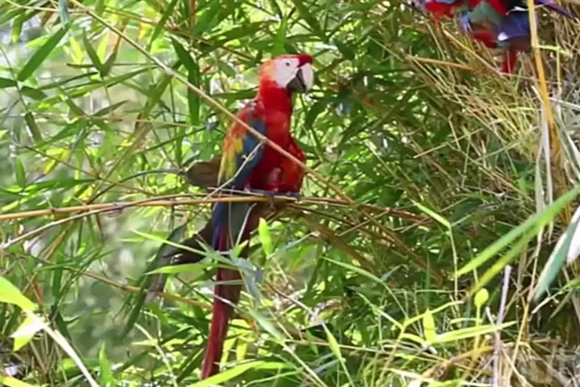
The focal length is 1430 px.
> In the real world, how long is the scarlet macaw at [249, 176]? Use metres. Roughly is fine. Digits only.
0.8
> Find which of the green bamboo leaf at [469, 332] and the scarlet macaw at [249, 176] lies farther from the camera.
scarlet macaw
> Tell me if the sunlit leaf at [41, 54] is wider than 0.04 m. Write 1 for yes and 0 for no.
0
> Guess the length of the sunlit leaf at [41, 54]. Use metres. Roughly is fine. Digits only.
0.2
> Does the width of the green bamboo leaf at [469, 332] exceed 0.009 m? Write 1 for yes and 0 for no.
1
